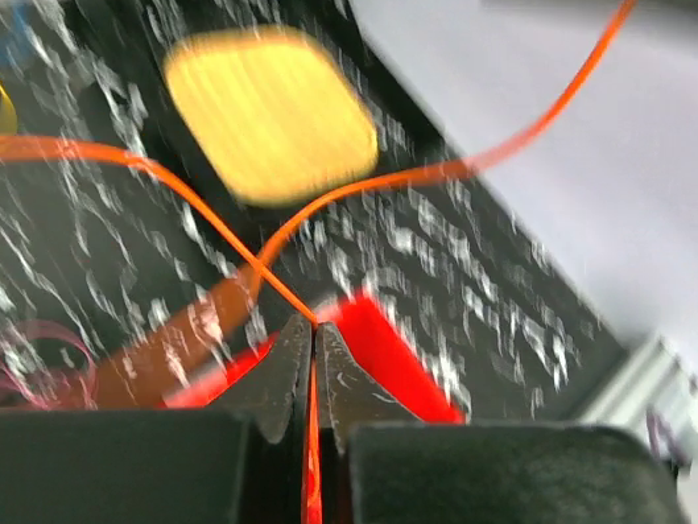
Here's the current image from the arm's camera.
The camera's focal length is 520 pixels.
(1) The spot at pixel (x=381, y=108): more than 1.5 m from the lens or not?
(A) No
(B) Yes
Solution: A
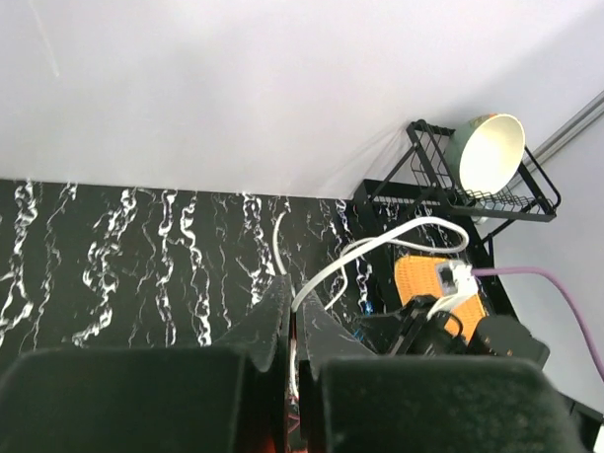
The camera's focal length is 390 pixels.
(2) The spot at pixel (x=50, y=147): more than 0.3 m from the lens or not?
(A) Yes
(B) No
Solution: A
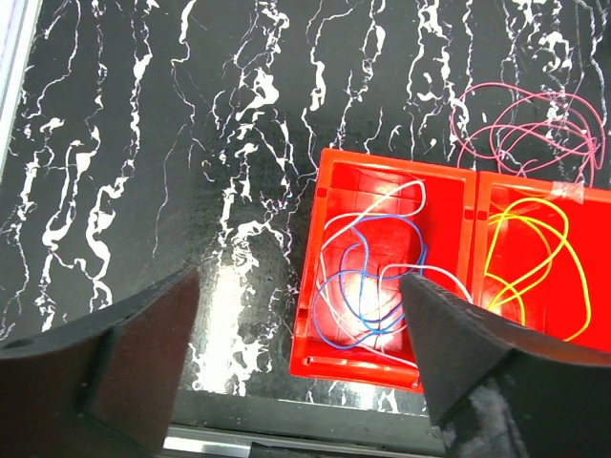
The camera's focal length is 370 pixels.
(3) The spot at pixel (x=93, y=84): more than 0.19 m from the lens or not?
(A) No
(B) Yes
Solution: B
